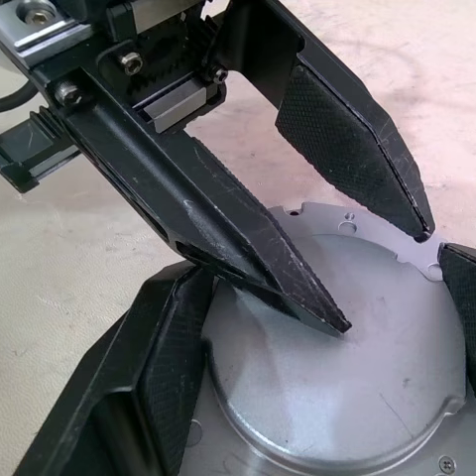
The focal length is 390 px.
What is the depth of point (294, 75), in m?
0.094
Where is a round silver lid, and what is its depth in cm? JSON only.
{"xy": [348, 404], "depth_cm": 8.0}
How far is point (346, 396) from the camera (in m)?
0.081
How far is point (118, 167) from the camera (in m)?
0.076
